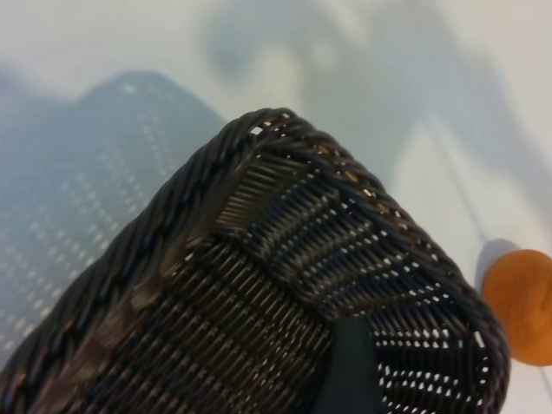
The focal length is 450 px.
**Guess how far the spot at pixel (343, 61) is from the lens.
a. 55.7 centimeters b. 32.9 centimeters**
b

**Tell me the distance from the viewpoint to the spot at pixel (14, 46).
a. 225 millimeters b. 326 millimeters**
a

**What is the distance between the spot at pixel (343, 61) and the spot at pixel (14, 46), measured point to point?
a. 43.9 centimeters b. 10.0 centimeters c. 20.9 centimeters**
c

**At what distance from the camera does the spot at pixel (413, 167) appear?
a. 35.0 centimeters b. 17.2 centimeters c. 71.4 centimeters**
a

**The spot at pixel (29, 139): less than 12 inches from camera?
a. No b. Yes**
b

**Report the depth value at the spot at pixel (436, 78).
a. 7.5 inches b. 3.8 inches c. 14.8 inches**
c

